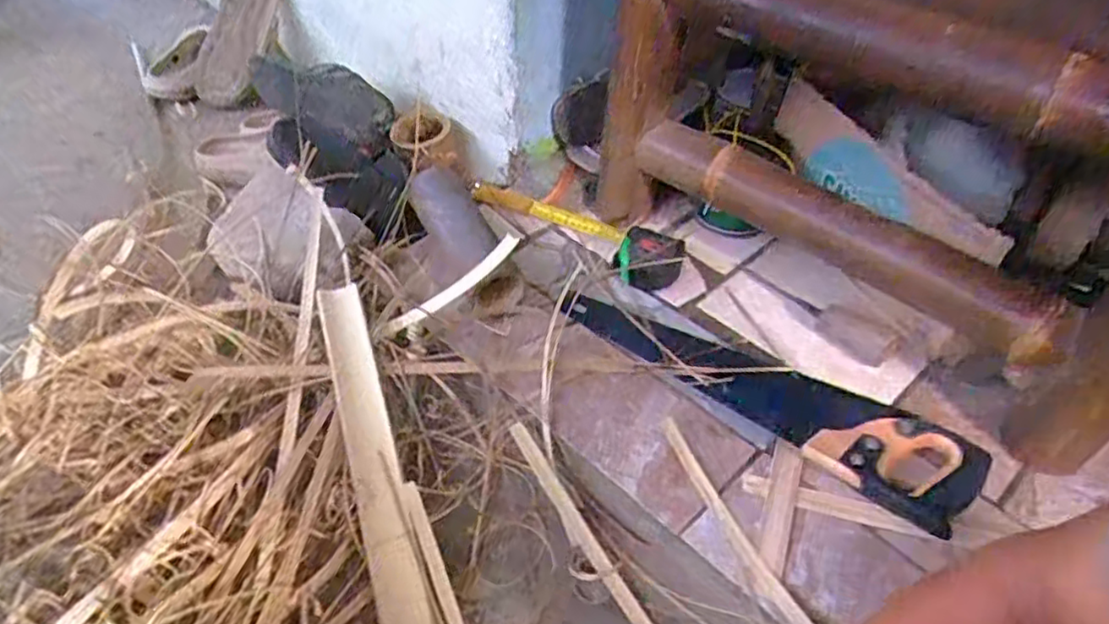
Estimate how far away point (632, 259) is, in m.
0.869
